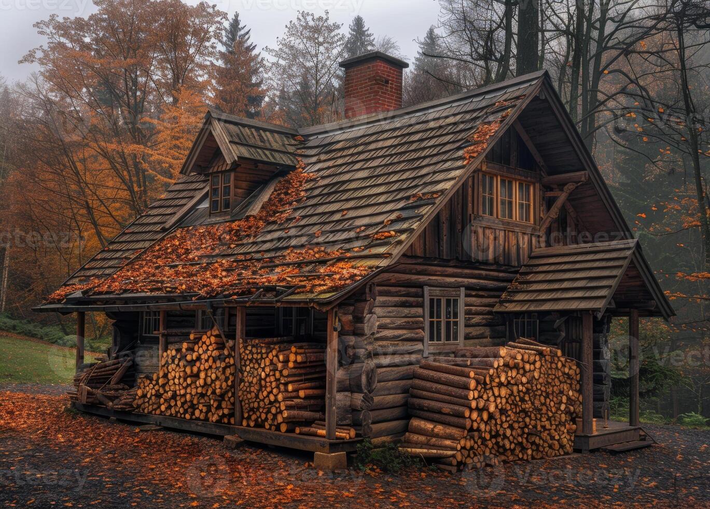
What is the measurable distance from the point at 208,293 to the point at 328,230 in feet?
8.37

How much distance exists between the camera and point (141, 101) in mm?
29172

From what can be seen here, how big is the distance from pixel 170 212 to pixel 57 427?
6.67 metres

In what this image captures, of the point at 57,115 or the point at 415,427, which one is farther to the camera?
the point at 57,115

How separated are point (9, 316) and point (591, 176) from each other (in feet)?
107

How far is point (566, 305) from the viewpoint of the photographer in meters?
12.3

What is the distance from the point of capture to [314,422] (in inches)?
445

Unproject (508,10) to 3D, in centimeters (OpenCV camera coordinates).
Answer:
(472, -750, 2072)

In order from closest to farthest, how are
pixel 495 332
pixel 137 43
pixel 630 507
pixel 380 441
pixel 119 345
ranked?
pixel 630 507, pixel 380 441, pixel 495 332, pixel 119 345, pixel 137 43

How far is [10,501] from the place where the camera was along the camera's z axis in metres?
8.34

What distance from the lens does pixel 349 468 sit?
10.4 metres

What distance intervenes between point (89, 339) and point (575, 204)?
1048 inches

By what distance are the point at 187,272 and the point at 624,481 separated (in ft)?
30.0

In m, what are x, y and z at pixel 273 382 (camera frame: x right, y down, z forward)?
(-1.35, 2.12, 11.18)

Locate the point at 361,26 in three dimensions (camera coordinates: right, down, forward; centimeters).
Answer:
(47, -1733, 5125)

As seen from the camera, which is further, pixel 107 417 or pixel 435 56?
pixel 435 56

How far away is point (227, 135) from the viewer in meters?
16.2

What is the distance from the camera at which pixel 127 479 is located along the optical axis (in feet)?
31.5

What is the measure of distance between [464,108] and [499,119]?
1.61 meters

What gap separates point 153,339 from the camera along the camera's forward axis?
1638 centimetres

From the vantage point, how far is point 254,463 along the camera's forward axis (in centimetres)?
1062

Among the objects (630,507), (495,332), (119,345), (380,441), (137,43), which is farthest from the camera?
(137,43)
